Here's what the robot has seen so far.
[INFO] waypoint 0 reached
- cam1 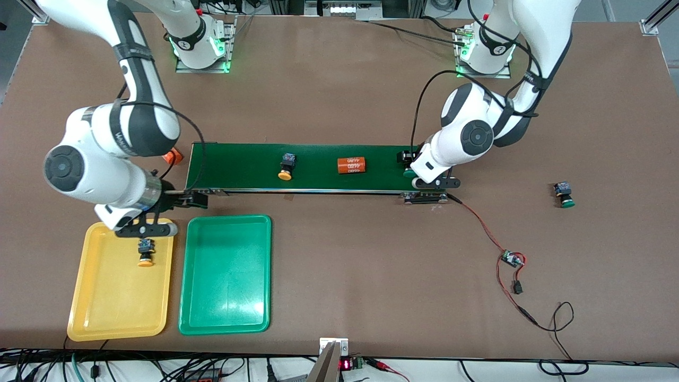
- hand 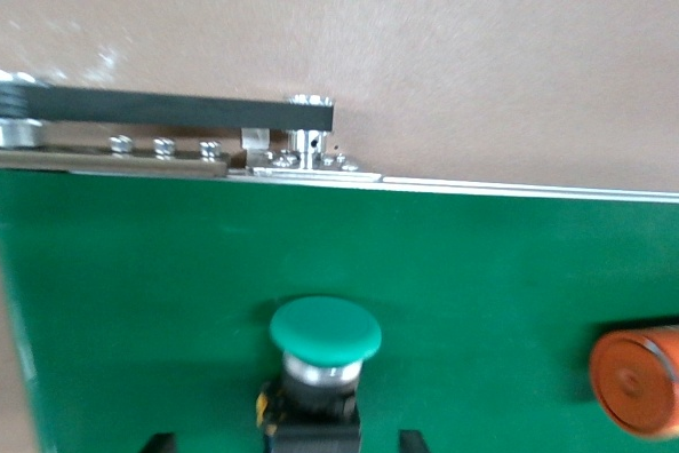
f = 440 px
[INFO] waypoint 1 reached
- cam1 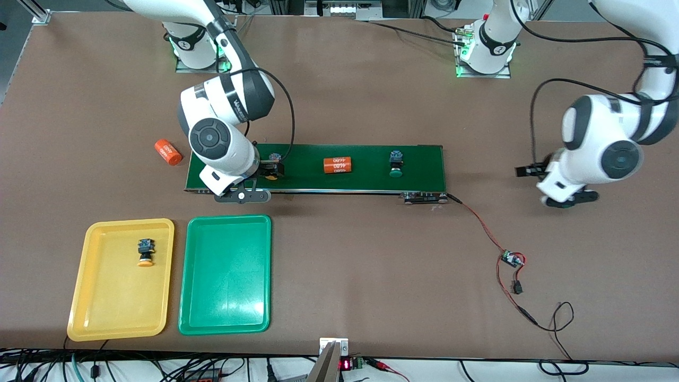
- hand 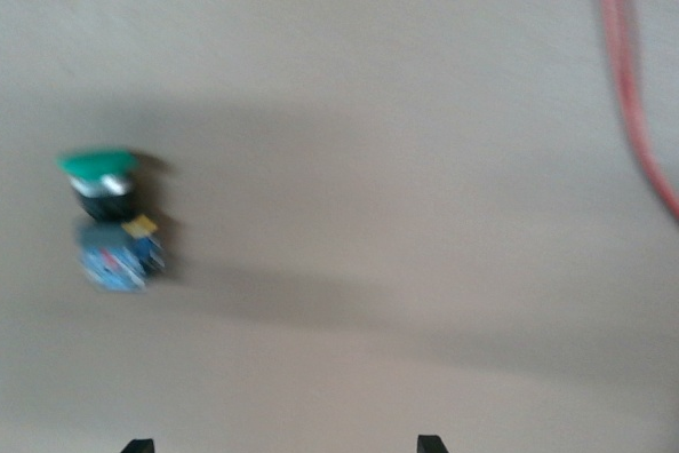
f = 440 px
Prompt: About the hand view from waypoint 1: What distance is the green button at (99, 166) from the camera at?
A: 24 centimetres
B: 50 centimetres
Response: A

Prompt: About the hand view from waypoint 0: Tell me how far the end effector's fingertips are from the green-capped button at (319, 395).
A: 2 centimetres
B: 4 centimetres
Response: A

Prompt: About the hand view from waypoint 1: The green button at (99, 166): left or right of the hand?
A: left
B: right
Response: A

